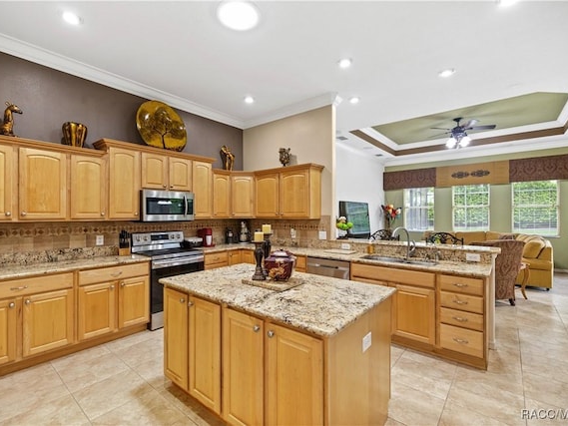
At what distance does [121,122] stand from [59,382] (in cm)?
293

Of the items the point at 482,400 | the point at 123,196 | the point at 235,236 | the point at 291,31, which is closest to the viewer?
the point at 482,400

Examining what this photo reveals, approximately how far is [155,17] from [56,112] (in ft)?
5.44

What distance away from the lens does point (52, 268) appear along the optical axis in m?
2.60

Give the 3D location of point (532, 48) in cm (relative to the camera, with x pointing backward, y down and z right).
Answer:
(-288, -167, 251)

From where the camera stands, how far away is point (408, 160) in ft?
27.6

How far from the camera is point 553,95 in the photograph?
14.7ft

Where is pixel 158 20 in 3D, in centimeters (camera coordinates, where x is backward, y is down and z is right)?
(-246, -174, -114)

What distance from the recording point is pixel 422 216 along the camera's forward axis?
8.47 m

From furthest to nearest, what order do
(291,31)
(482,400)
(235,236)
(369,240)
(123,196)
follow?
(235,236) > (369,240) > (123,196) > (291,31) > (482,400)

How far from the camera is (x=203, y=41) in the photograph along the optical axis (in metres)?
2.75

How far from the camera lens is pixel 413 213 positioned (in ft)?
28.3

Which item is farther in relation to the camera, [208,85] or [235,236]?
[235,236]

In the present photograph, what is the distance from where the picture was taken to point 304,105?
14.2 ft

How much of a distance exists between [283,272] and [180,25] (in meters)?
2.42

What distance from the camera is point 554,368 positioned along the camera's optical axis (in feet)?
8.74

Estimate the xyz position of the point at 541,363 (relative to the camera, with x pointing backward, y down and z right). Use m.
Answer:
(-2.75, 1.45, 2.48)

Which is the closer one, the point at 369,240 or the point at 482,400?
the point at 482,400

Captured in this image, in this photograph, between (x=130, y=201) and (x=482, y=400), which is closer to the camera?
(x=482, y=400)

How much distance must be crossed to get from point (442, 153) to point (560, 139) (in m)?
2.24

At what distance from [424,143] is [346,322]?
7.29m

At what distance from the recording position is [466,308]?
8.77 ft

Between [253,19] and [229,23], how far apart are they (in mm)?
226
